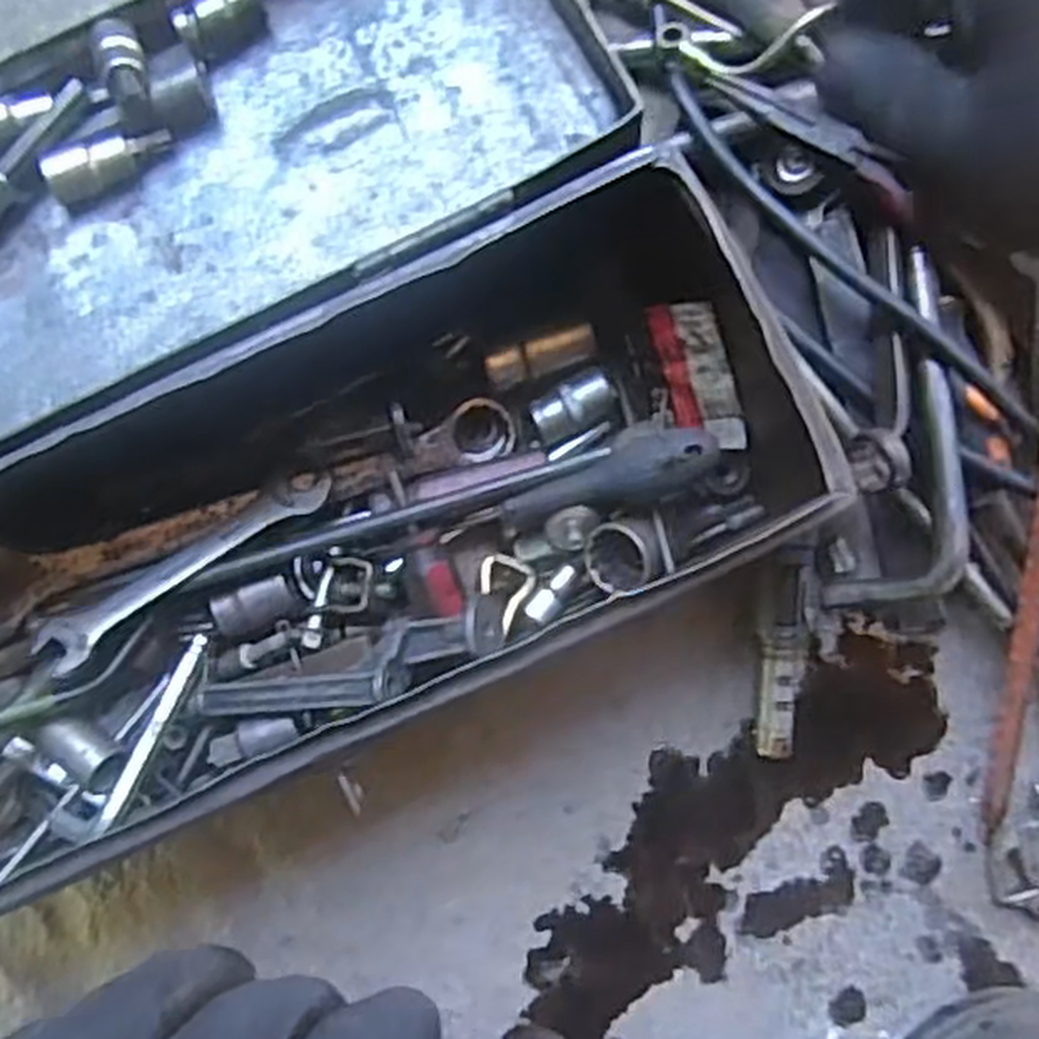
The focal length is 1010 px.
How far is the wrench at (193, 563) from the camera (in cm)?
46.1
